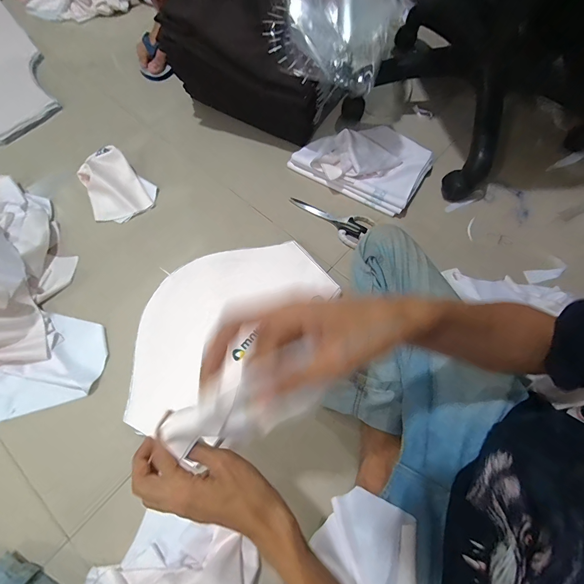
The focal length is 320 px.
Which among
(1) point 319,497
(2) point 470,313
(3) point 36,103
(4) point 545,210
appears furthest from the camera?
(3) point 36,103

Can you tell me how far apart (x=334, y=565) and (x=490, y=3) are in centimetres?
138.6

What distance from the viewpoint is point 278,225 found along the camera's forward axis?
2.251ft

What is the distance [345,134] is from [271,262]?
339 millimetres

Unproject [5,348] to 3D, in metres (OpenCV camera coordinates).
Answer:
(-0.486, 0.095, 0.542)

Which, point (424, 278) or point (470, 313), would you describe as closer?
point (470, 313)

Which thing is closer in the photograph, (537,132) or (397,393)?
(397,393)

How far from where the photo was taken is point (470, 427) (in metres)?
0.424

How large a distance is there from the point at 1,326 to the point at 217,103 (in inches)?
25.50

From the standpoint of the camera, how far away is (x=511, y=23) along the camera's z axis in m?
0.893

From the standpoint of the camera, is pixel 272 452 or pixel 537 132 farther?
pixel 537 132

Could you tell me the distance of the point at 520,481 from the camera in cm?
30.9

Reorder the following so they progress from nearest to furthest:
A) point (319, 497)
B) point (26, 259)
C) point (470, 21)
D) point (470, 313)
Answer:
point (470, 313) → point (319, 497) → point (26, 259) → point (470, 21)

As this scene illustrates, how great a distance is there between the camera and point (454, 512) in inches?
14.97

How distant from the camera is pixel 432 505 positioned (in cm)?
38.6

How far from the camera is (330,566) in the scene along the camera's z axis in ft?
1.256

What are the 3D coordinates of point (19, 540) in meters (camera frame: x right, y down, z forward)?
(-0.387, 0.353, 0.454)

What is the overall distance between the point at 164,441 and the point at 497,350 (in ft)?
1.059

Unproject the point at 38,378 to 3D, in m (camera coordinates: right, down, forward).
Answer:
(-0.431, 0.147, 0.544)

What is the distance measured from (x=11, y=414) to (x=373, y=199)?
76.5 cm

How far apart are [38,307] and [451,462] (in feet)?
2.357

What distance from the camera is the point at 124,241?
67.3 centimetres

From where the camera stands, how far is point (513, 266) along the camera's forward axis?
675mm
